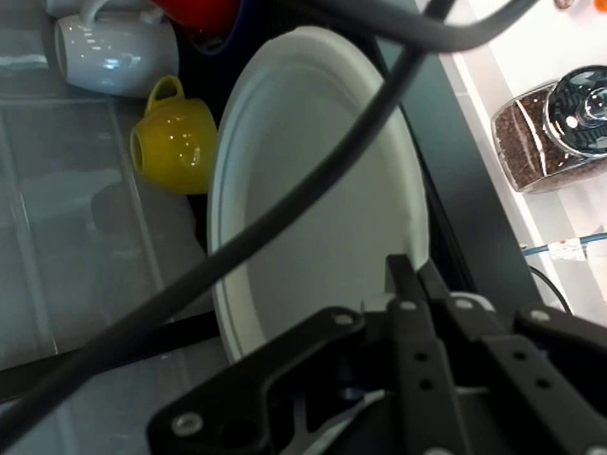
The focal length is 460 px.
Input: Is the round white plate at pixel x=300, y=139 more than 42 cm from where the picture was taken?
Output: no
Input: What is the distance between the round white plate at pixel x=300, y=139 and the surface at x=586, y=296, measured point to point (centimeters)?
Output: 74.8 cm
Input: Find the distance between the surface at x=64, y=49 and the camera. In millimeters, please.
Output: 461 mm
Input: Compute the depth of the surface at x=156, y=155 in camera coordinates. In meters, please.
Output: 0.432 m
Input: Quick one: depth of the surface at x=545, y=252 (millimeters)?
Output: 657 mm
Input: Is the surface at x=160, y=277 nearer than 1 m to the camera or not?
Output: yes
